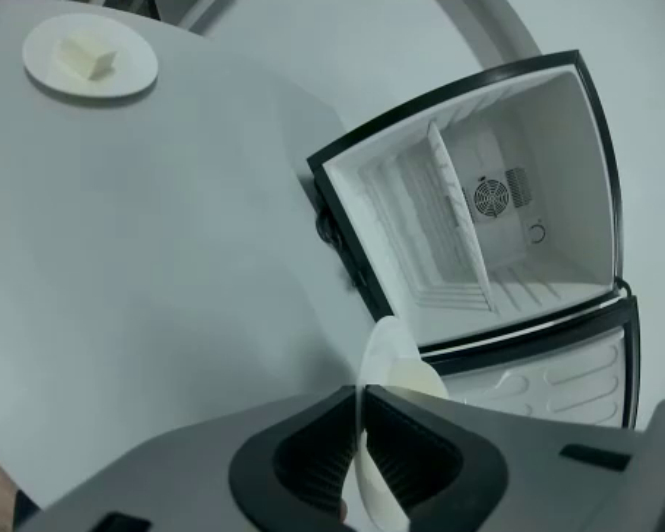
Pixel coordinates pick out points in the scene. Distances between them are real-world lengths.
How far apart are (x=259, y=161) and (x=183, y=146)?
117 mm

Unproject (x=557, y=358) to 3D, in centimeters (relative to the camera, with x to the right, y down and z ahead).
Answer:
(36.6, 14.9, 23.5)

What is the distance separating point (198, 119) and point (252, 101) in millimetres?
152

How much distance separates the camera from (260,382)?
19.1 cm

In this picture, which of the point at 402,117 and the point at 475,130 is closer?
the point at 402,117

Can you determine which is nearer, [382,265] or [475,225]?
[382,265]

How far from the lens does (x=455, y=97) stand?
0.751ft

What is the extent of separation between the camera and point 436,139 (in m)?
0.299

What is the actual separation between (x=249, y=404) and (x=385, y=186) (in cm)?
49.4

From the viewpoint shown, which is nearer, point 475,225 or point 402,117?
point 402,117

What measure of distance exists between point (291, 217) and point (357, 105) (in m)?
0.711

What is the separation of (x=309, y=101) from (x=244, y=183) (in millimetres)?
494

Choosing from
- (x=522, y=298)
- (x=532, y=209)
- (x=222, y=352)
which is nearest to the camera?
(x=222, y=352)

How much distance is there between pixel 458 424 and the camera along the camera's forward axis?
0.185 feet

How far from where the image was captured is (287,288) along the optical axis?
0.268m

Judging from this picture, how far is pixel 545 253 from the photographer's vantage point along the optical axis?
390 millimetres

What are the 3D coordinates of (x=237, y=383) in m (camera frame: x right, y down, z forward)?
(-0.085, 0.100, 0.171)

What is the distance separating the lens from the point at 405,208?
50.4 cm

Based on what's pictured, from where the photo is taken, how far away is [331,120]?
68.6 cm

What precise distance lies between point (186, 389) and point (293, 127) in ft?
1.565

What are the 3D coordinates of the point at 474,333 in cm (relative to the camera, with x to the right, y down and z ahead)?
(25.9, 12.4, 34.3)

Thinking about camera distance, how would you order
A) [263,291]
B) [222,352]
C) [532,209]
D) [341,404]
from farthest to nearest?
[532,209]
[263,291]
[222,352]
[341,404]

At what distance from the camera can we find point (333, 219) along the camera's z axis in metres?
0.389
